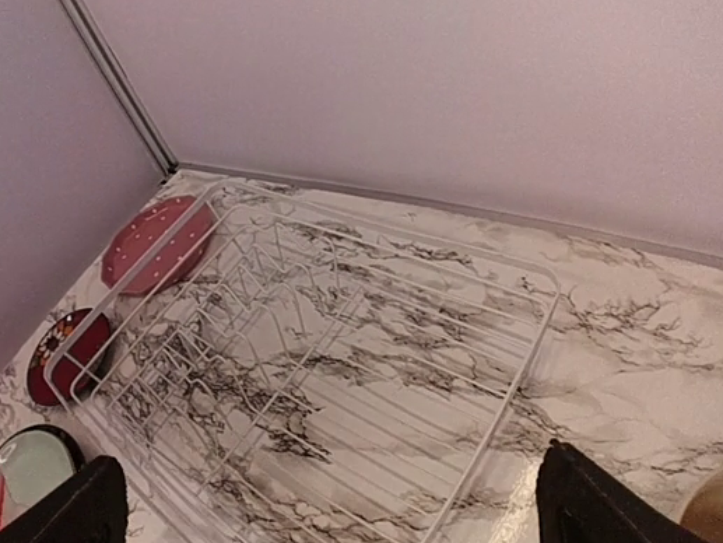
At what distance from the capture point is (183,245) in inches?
25.99

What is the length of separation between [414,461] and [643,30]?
40.9 centimetres

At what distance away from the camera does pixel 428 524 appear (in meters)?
0.354

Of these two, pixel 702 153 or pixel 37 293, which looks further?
pixel 37 293

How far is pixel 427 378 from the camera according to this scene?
1.450 feet

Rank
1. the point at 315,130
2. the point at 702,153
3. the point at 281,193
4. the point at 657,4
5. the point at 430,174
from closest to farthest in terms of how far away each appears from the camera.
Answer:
the point at 657,4 → the point at 702,153 → the point at 430,174 → the point at 315,130 → the point at 281,193

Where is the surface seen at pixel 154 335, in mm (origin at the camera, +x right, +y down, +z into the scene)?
(-262, 84, 573)

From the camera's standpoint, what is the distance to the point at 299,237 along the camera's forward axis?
2.024 ft

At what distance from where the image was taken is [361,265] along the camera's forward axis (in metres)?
0.556

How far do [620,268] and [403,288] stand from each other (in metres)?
0.235

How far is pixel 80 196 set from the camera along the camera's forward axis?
0.744m

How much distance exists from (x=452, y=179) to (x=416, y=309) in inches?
6.75

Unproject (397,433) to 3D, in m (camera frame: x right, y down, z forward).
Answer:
(0.034, 0.144, 0.415)

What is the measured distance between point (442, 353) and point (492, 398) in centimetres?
6.8

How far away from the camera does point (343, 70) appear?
516 mm

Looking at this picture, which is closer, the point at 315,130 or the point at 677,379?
the point at 677,379

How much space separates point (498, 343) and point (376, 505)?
0.186 m

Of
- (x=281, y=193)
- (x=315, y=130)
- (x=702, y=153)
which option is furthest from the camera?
(x=281, y=193)

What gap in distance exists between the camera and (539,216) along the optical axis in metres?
0.529

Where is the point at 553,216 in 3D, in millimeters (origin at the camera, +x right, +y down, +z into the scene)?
(221, -61, 522)

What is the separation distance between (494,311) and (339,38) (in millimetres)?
331

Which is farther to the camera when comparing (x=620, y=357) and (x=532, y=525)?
(x=620, y=357)

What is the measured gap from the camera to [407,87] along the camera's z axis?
0.492 meters
